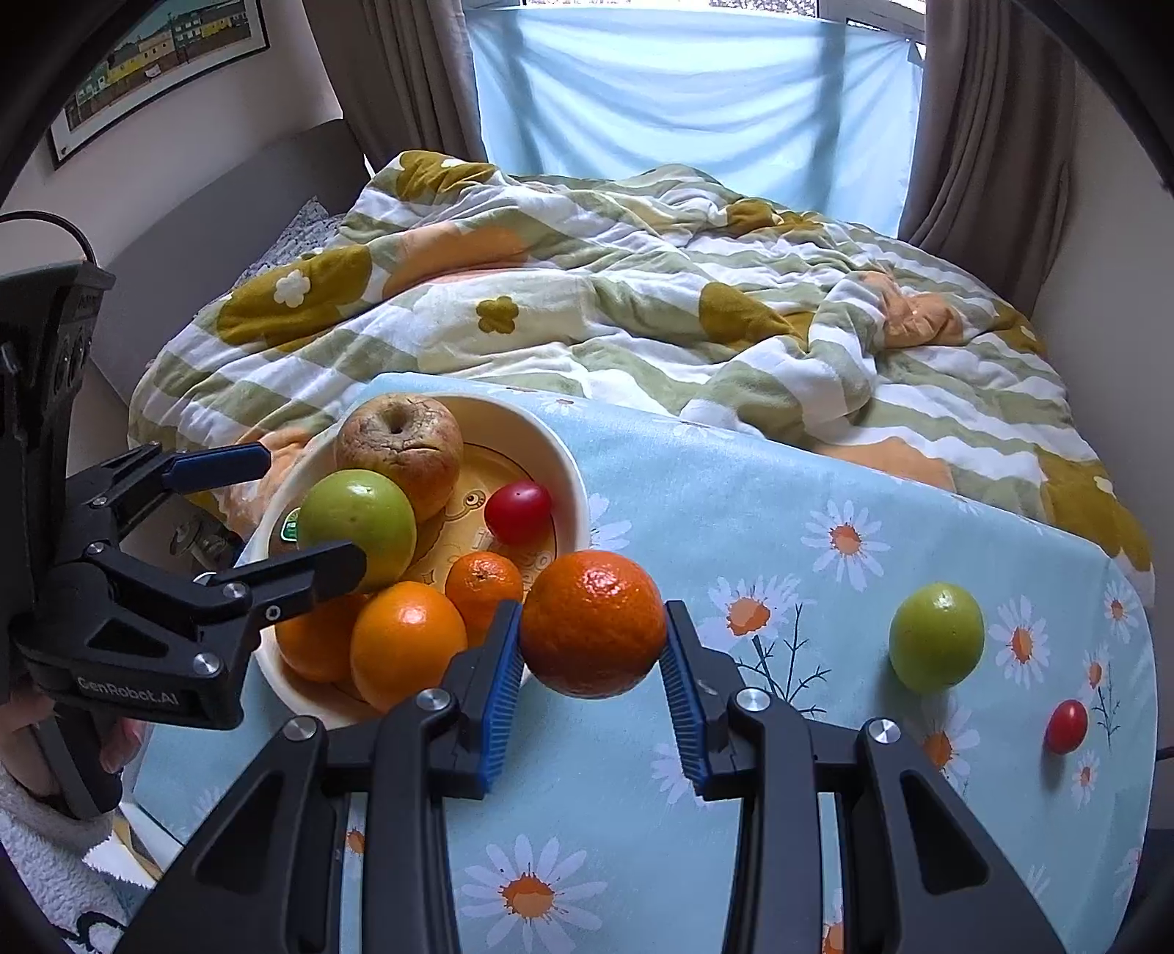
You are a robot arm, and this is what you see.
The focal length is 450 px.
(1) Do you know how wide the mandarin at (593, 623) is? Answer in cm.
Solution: About 3 centimetres.
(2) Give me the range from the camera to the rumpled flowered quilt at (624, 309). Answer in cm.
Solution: 61 centimetres or so.
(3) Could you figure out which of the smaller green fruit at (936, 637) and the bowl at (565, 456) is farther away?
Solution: The bowl is further.
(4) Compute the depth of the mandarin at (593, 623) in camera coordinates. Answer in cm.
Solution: The mandarin at (593, 623) sits about 9 centimetres away.
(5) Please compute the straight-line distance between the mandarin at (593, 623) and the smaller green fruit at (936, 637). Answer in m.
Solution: Straight line: 0.16 metres.
